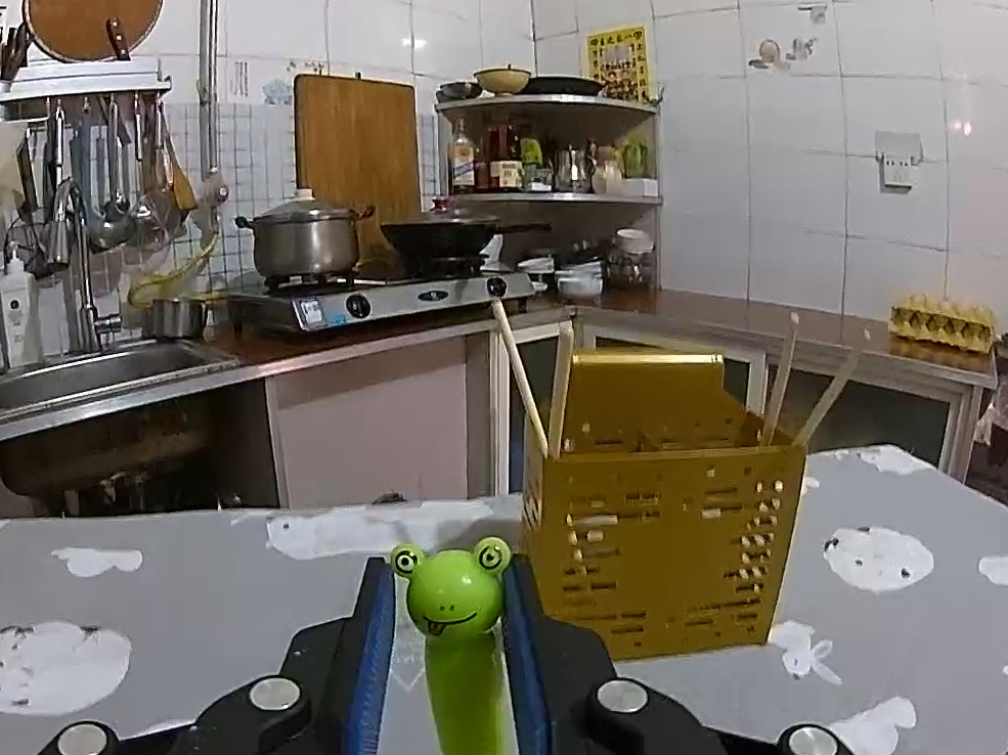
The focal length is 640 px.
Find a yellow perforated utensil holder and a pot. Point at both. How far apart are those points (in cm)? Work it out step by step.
Yellow perforated utensil holder: at (661, 546), depth ~ 32.2 cm
Pot: at (306, 245), depth ~ 133.1 cm
Difference in the image plane ~ 62.0 cm
Depth difference = 133.1 - 32.2 = 100.9 cm
Straight-line distance = sqrt(difference in the image plane**2 + depth difference**2) = sqrt(62.0**2 + 100.9**2) = 118.4 cm
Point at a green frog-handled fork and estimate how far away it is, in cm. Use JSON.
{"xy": [464, 721], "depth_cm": 11.4}
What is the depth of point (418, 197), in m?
1.95
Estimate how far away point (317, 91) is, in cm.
162.7
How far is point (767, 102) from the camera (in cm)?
162.2
